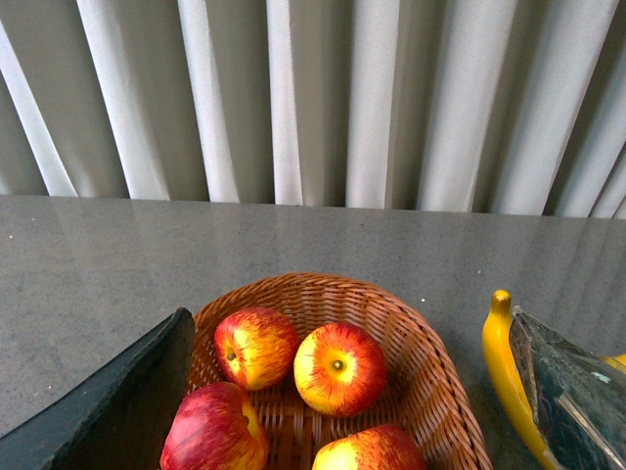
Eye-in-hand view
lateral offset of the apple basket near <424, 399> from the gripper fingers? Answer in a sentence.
The horizontal offset in the image from the tool tip to the apple basket near <424, 399> is 8.0 centimeters right.

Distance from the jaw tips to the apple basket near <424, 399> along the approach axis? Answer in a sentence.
Looking down the gripper's axis, the fingertips are behind the apple basket near <424, 399> by 12.4 centimeters.

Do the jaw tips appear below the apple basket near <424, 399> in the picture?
No.

